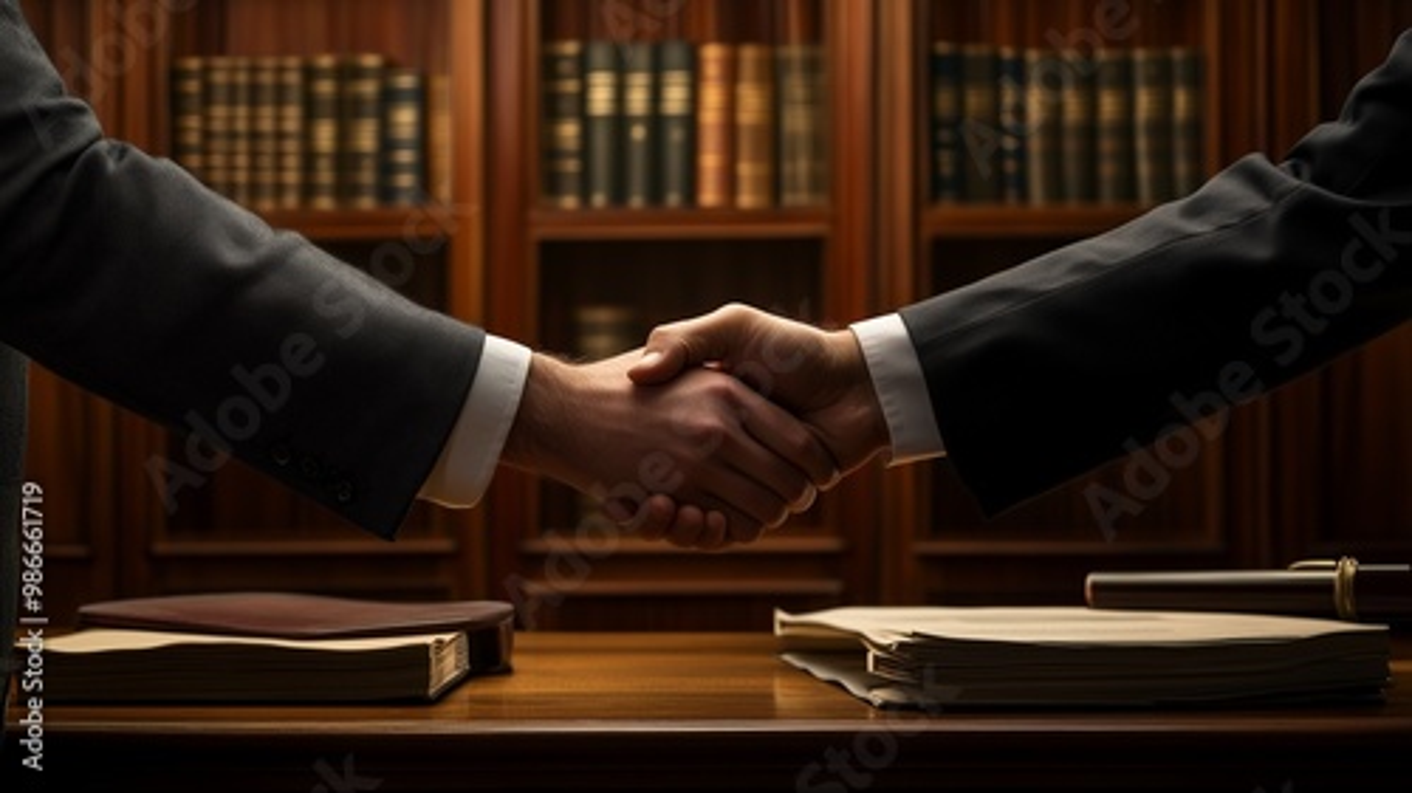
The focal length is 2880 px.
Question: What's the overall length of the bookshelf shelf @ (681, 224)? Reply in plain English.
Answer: The estimate for the length of the bookshelf shelf @ (681, 224) is 0.4 meters.

